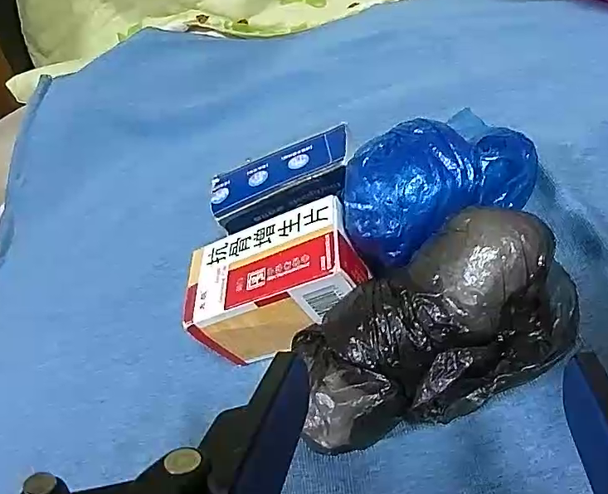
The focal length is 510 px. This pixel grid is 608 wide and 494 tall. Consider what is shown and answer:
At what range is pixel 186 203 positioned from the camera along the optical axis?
1.325 feet

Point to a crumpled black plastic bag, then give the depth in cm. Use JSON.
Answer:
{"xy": [446, 318], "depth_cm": 16.9}

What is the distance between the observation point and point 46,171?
1.813 ft

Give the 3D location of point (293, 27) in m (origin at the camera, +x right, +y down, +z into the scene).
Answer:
(-0.028, -0.315, 0.695)

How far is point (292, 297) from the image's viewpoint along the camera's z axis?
0.216 m

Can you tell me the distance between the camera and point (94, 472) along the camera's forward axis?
242 mm

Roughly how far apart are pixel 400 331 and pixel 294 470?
8.0 centimetres

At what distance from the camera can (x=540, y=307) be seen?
0.173m

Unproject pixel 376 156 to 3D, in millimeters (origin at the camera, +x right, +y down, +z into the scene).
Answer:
(32, -40, 222)

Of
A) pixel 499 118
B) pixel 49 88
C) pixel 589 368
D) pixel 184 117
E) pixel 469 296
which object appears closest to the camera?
pixel 589 368

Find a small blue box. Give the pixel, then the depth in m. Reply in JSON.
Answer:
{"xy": [280, 173], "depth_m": 0.274}

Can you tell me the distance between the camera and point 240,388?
0.813ft

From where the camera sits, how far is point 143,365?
28.7cm

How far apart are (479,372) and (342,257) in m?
0.076

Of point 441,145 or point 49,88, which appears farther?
point 49,88

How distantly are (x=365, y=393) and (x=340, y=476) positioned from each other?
0.042m

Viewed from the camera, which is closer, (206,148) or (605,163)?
(605,163)

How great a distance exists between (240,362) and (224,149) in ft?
0.789

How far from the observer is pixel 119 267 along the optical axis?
37.8 centimetres

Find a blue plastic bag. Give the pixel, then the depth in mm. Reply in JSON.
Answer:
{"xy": [425, 181], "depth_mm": 208}
